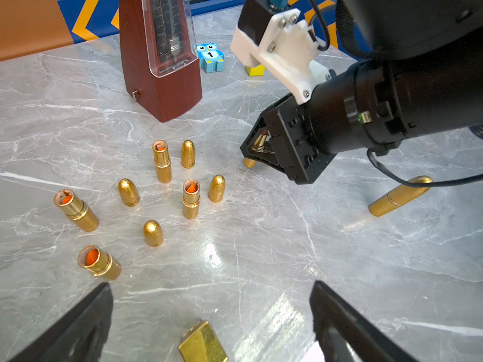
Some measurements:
What translation of the gripper, in its own frame, lands the fingertips on the small gold block seen at (x=203, y=343), in cm? Answer in a sentence.
That's 0.6 centimetres left, 5.3 centimetres down and 0.5 centimetres forward.
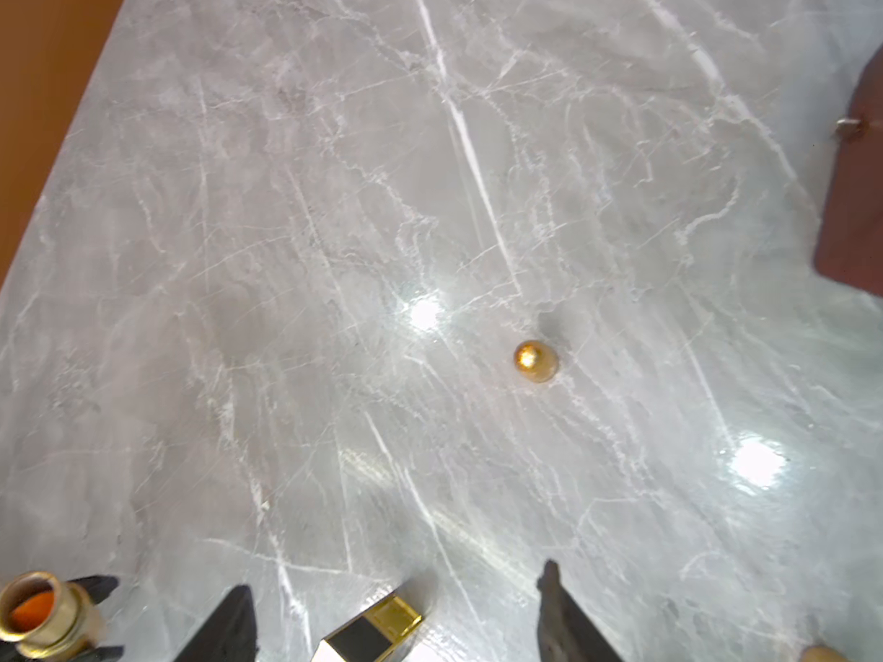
What translation of the gripper, in its own frame, lands the fingertips on the square gold case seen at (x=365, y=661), in cm? Answer in a sentence.
That's 1.5 centimetres left, 12.4 centimetres down and 6.6 centimetres forward.
